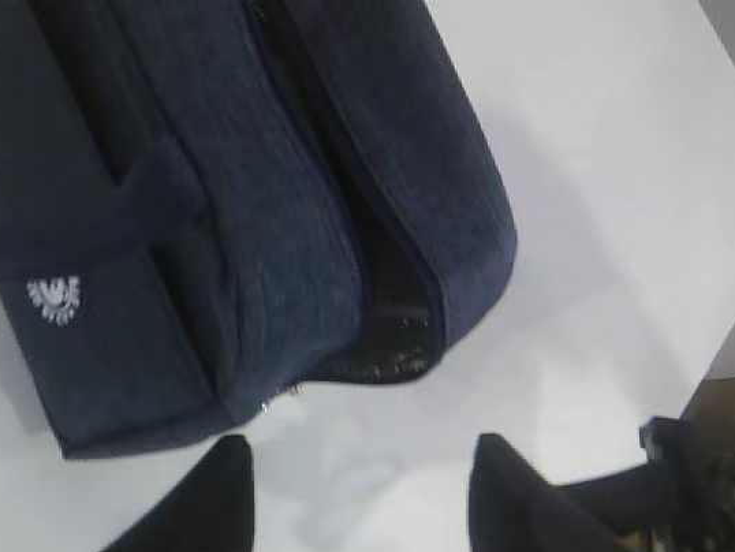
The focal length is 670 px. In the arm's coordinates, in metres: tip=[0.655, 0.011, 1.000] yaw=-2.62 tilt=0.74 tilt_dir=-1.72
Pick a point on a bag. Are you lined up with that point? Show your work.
Bag: at (237, 201)
Where the gripper would land if lowered vertically: (115, 460)
Gap right in the picture ~ -0.007 m (measured in the arm's xy plane; from this camera angle, the point appears right of the landing spot)
Gap up in the picture ~ 0.073 m
Picture right, in the arm's axes = (cos(yaw), sin(yaw)) = (cos(-2.62), sin(-2.62)) = (-0.867, -0.498)
Picture up, in the arm's axes = (-sin(yaw), cos(yaw)) = (0.498, -0.867)
Move = gap right * picture right + gap up * picture up = -0.007 * (-0.867, -0.498) + 0.073 * (0.498, -0.867) = (0.042, -0.060) m
New position = tip + move = (0.655, 0.011) + (0.042, -0.060) = (0.697, -0.049) m
Distance to move = sqrt(0.042**2 + (-0.060)**2) = 0.073 m
Lined up (within 0.02 m)? 0.073 >= 0.02, so no
